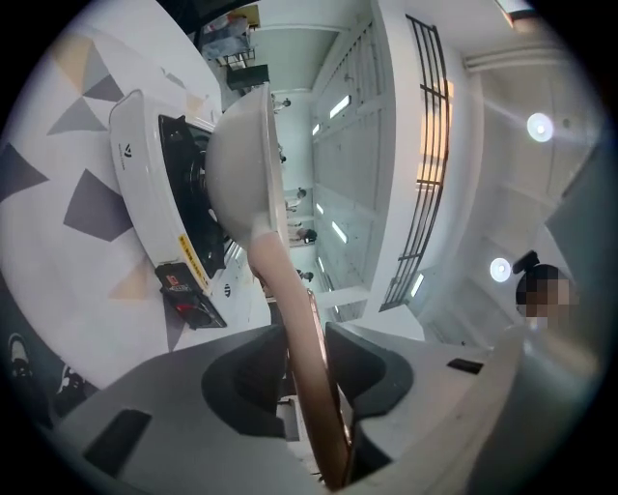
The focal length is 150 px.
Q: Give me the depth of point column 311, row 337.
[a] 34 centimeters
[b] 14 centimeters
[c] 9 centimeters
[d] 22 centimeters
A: c
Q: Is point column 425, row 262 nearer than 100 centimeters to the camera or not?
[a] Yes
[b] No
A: b
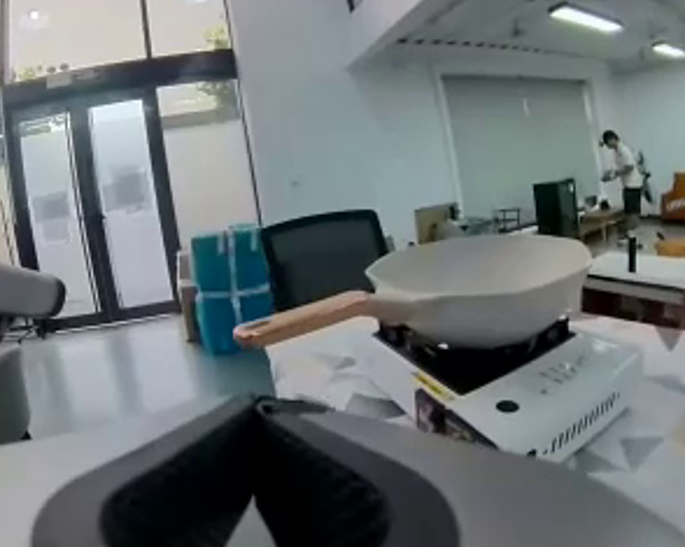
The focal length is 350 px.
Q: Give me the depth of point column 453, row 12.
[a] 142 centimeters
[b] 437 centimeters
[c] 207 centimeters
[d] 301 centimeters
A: d
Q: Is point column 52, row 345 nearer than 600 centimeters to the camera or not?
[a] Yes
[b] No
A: a
